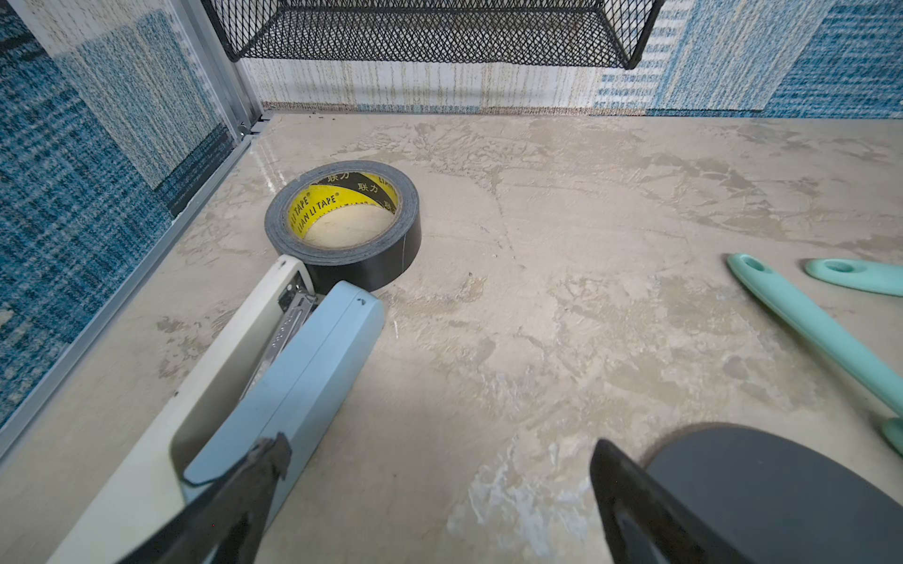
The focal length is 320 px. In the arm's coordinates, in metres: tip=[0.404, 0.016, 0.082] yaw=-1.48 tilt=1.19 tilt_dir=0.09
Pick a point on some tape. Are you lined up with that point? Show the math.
Tape: at (352, 183)
Where the gripper would land if lowered vertically: (439, 493)
Error right in the image ≈ -0.068 m
Error up in the image ≈ 0.194 m
Image right, in the arm's axes = (cos(yaw), sin(yaw)) = (cos(-1.48), sin(-1.48)) = (0.091, -0.996)
Image up, in the arm's axes = (-sin(yaw), cos(yaw)) = (0.996, 0.091)
Move = error right · image right + error up · image up = -0.068 · (0.091, -0.996) + 0.194 · (0.996, 0.091) = (0.187, 0.085) m
New position = tip + move = (0.404, 0.016) + (0.187, 0.085) = (0.591, 0.101) m
Distance to move = √(0.187² + 0.085²) = 0.205 m
Lined up (within 0.02 m)? 0.205 ≥ 0.02, so no
